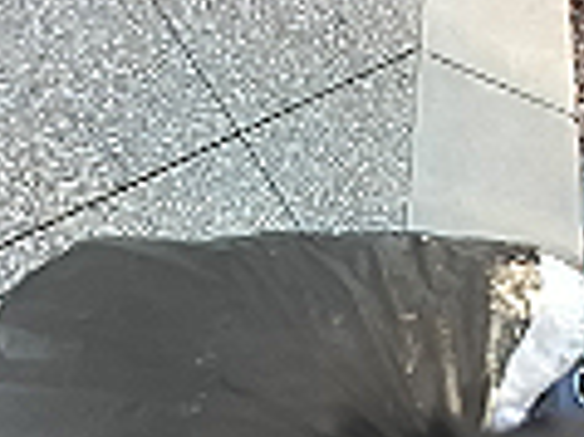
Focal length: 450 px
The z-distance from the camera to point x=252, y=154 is 91 cm.
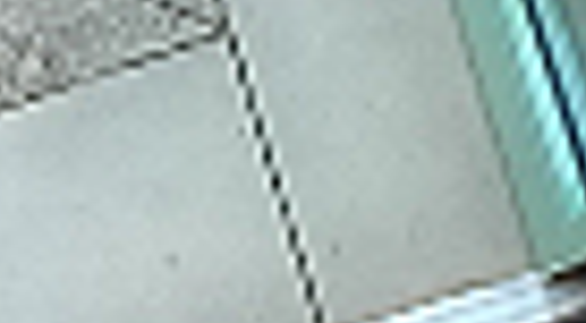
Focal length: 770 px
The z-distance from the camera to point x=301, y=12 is 120 cm.
